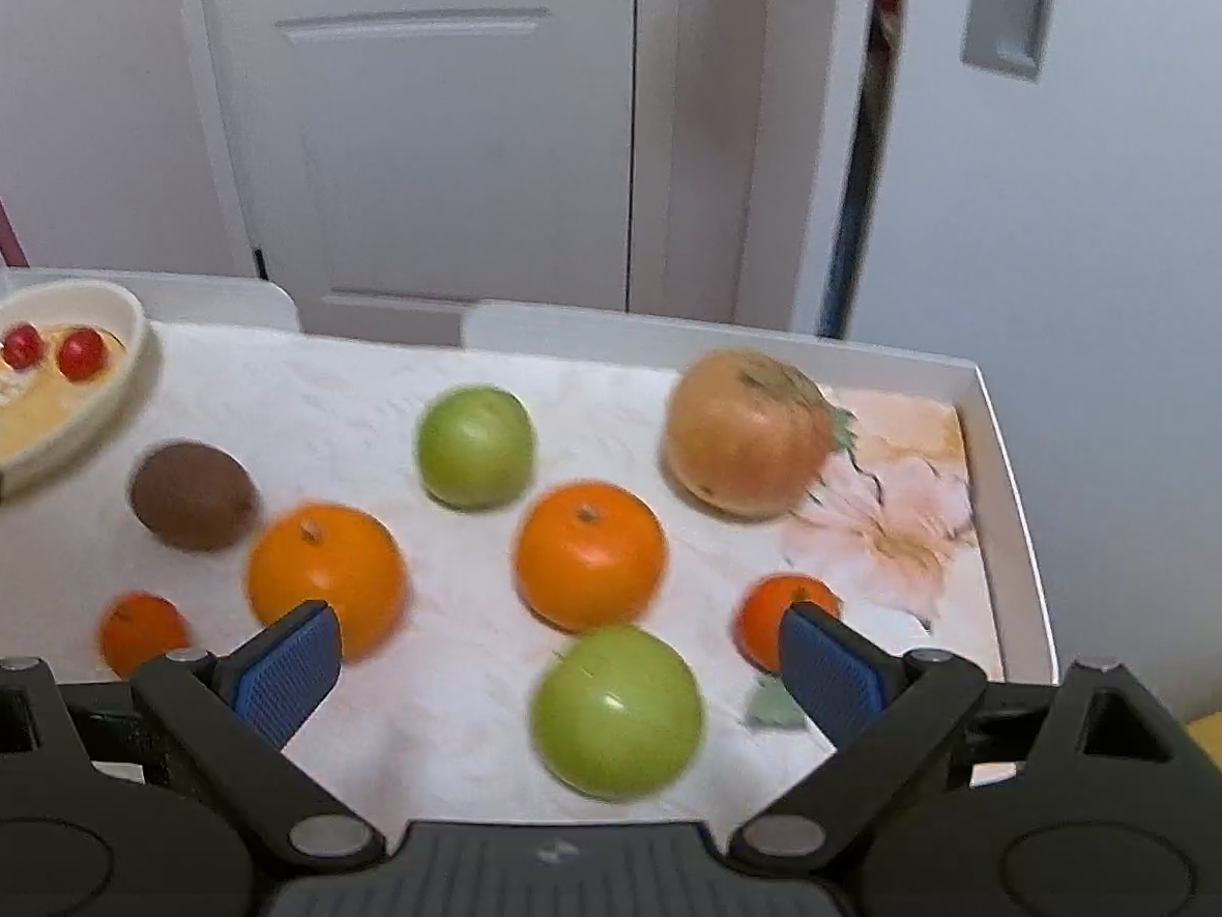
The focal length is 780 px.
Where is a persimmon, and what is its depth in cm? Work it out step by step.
Location: (590, 561)
Edges: (555, 625), (623, 489)
Apparent size = √((623 − 555)² + (625 − 489)²) = 152 px
Physical size ≈ 5.6 cm
Distance = focal length × physical size ÷ apparent size = 780 × 5.6 ÷ 152 = 28.7 cm
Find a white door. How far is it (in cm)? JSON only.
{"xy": [439, 51], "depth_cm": 114.3}
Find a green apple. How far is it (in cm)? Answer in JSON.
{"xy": [613, 713], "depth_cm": 21.6}
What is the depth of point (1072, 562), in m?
0.521
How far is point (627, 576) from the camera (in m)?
0.269
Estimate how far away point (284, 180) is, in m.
1.359
